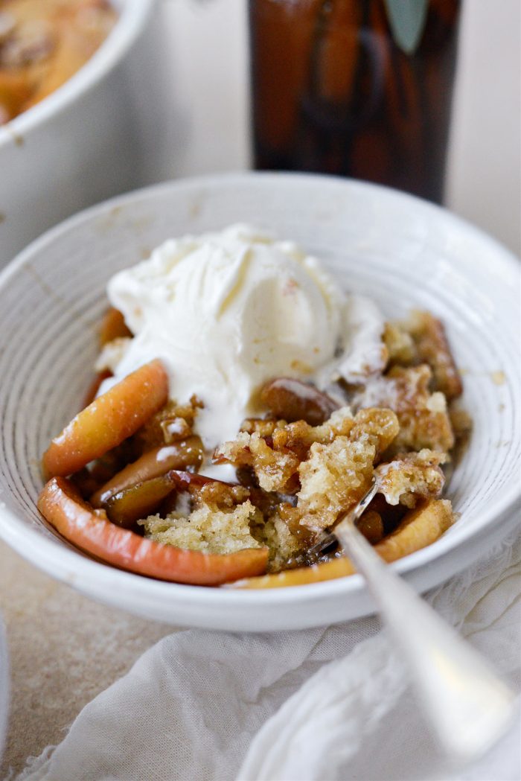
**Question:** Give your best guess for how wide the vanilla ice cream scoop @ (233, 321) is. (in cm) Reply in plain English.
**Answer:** Looks like 6.7 centimetres.

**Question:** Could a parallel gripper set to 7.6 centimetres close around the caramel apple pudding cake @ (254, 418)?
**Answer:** nope

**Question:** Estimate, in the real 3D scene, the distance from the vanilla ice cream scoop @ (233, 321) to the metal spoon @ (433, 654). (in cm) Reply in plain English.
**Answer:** About 13.5 centimetres.

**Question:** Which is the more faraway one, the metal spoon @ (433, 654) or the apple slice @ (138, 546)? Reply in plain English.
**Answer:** The apple slice, it's more distant.

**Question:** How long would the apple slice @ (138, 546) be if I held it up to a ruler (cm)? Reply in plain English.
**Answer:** Maybe 6.2 centimetres.

